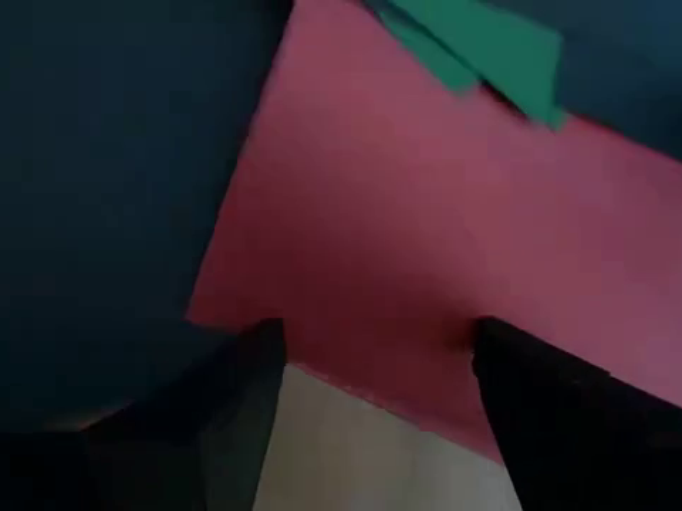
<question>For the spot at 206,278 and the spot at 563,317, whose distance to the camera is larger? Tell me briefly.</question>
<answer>The spot at 563,317, by depth.</answer>
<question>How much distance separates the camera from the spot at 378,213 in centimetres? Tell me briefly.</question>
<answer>Roughly 13.3 cm from the viewpoint.</answer>
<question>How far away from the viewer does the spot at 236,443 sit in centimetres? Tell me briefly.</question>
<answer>I'd say 6.9 cm.</answer>
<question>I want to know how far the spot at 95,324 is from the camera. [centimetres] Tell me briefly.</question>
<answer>The spot at 95,324 sits about 9.7 cm away.</answer>
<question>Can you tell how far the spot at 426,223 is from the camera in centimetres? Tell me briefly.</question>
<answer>Close to 14.0 cm.</answer>
